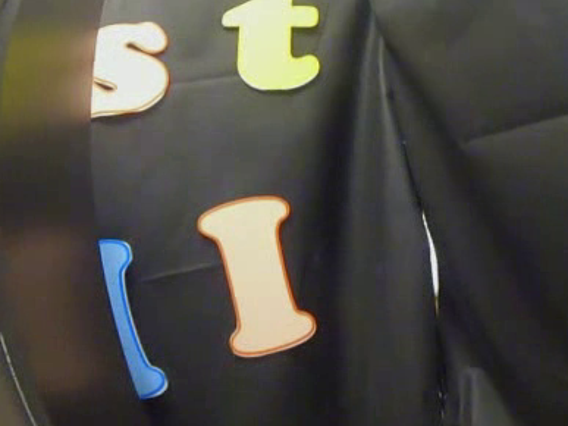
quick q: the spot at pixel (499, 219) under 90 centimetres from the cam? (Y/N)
Y
